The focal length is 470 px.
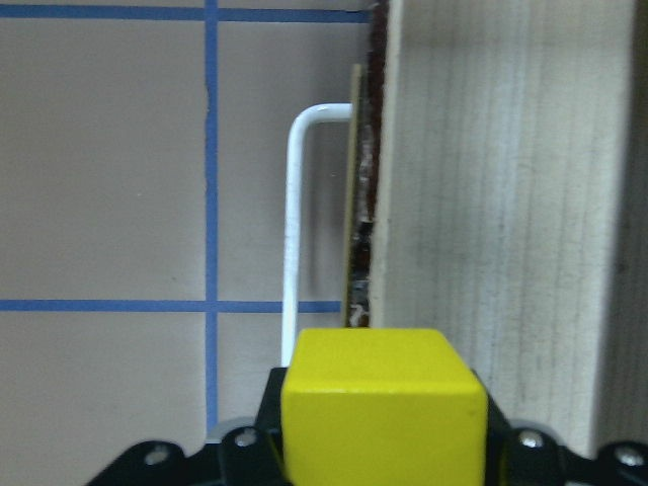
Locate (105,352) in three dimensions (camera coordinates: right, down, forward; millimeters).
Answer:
(-186, 91, 394)

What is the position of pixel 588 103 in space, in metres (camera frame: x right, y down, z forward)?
(0.146, -0.079, 0.261)

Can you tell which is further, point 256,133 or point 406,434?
point 256,133

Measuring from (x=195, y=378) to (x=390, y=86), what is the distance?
30.0 centimetres

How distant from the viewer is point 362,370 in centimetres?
12.5

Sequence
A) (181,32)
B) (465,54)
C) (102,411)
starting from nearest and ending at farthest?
(465,54), (181,32), (102,411)

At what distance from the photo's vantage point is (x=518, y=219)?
0.872 feet

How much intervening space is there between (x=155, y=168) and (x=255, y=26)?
14.0 centimetres

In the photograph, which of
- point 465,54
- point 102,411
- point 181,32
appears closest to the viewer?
point 465,54

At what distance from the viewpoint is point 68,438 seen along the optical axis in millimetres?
399

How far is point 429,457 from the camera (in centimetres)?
11.6

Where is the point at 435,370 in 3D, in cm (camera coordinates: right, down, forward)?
(2.9, 3.3, 12.5)

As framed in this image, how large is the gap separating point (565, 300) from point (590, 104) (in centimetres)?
11.0

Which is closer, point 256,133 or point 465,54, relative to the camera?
point 465,54

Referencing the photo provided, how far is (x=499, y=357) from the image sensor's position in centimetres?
27.0

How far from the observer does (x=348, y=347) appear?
5.54 inches

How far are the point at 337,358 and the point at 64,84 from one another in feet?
1.176

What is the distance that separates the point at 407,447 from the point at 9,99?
409 millimetres

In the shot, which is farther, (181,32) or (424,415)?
(181,32)

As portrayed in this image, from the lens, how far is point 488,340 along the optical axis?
270 mm

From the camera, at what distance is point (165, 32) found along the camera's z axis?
1.226 ft

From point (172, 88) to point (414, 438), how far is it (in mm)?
347

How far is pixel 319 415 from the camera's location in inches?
4.57
